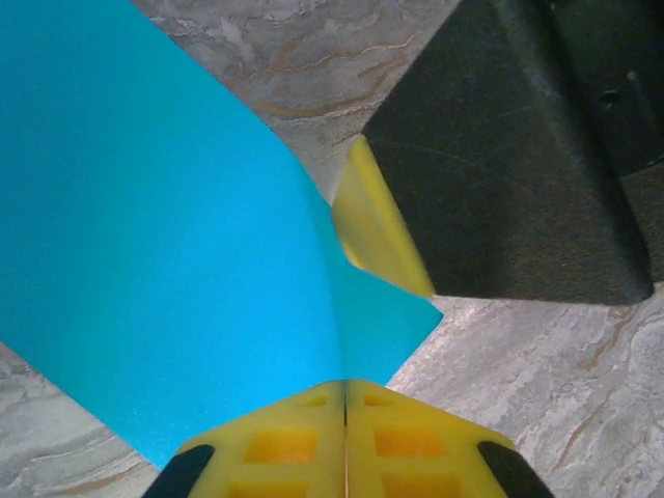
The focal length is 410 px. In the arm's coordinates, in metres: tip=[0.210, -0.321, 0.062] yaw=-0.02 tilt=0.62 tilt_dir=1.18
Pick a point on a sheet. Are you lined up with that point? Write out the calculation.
Sheet: pixel (156, 239)
Going straight down, the gripper lands at: (309, 370)
Gap right in the image ~ -0.050 m
Gap up in the image ~ 0.042 m
Image right, in the arm's axes = (cos(yaw), sin(yaw)) = (cos(-0.02), sin(-0.02)) = (1.000, -0.020)
Image up, in the arm's axes = (-sin(yaw), cos(yaw)) = (0.020, 1.000)
Move = gap right * image right + gap up * image up = -0.050 * (1.000, -0.020) + 0.042 * (0.020, 1.000) = (-0.049, 0.043) m
New position = tip + move = (0.210, -0.321) + (-0.049, 0.043) = (0.161, -0.278) m
Length of the move = sqrt((-0.049)**2 + 0.043**2) = 0.065 m
Lined up (within 0.02 m)? 0.065 >= 0.02, so no
